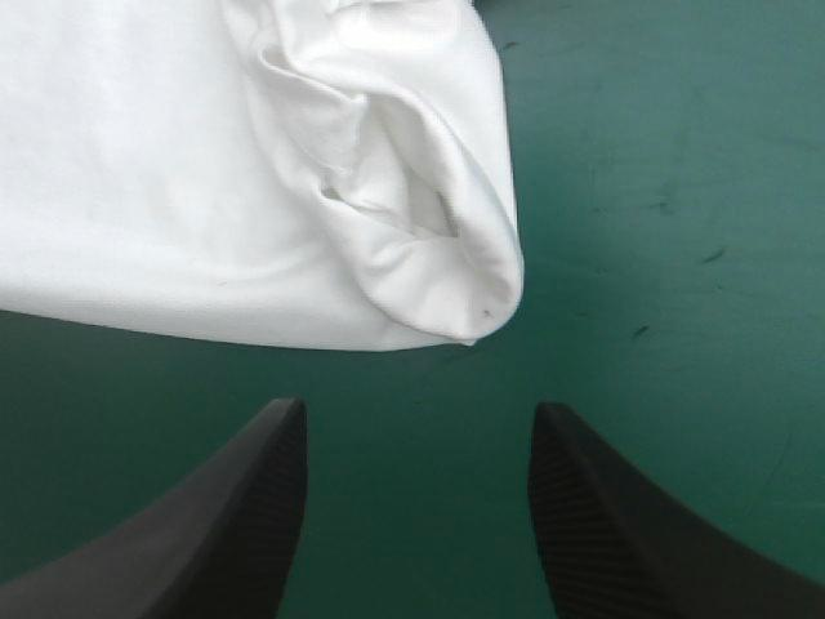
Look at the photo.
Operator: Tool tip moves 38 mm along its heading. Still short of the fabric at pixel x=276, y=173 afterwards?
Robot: yes
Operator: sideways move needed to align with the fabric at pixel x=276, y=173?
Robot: left by 4.3 cm
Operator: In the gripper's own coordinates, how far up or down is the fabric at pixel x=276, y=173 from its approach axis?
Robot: up by 3.4 cm
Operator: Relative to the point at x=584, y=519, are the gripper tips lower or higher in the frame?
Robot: higher
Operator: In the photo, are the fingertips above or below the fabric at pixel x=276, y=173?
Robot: below
